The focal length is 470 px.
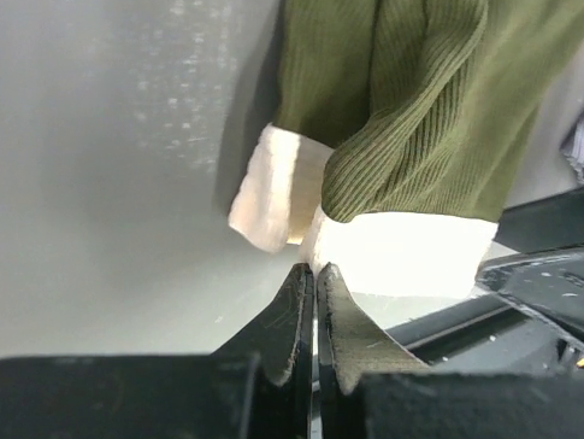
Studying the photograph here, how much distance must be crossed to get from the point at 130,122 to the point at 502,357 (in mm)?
321

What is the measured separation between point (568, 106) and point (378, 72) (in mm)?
168

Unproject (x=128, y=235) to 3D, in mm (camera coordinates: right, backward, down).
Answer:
(-46, -135, 5)

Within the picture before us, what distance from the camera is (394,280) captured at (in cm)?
18.4

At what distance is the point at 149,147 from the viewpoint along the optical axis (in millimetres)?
128

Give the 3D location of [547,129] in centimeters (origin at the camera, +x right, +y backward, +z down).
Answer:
(14.0, -24.9, -4.9)

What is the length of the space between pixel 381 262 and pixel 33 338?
0.115 meters

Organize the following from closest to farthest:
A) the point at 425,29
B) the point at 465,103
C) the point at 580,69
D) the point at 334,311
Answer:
1. the point at 334,311
2. the point at 425,29
3. the point at 465,103
4. the point at 580,69

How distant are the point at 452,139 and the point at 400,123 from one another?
0.038 meters

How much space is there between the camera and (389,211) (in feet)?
0.548

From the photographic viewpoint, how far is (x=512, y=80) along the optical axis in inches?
7.43

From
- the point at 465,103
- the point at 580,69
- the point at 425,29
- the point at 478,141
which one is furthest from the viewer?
the point at 580,69

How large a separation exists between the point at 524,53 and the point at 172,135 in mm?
145

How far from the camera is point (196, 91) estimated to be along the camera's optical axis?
0.129 meters

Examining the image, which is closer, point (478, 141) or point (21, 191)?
point (21, 191)

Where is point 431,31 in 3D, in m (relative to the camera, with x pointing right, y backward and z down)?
(0.042, -0.139, -0.056)

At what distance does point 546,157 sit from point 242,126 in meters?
0.200

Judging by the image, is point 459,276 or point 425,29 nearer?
point 425,29

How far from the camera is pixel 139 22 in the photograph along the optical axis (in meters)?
0.113

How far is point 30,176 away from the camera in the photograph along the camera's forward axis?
4.50 inches

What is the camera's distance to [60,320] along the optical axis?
13.4cm

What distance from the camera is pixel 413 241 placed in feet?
0.593
